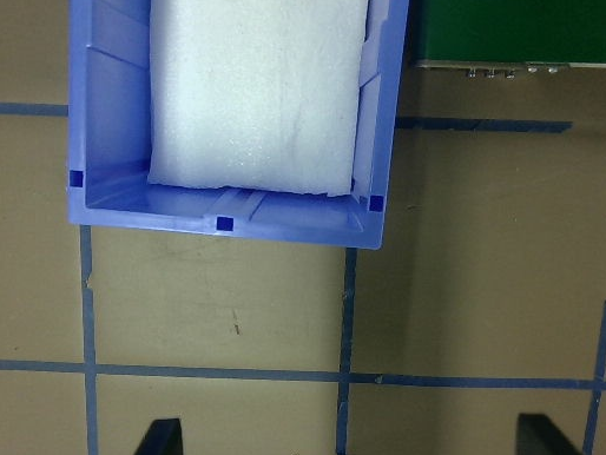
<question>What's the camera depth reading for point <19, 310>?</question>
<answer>About 509 mm.</answer>
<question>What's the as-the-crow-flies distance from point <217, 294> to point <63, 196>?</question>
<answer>approx 163 mm</answer>
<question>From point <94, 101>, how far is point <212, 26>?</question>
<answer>126 mm</answer>
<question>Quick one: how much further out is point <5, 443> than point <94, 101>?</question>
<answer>It's 184 mm farther away.</answer>
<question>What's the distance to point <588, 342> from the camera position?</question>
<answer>I'd estimate 513 mm.</answer>
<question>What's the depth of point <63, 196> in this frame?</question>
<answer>I'd estimate 489 mm.</answer>
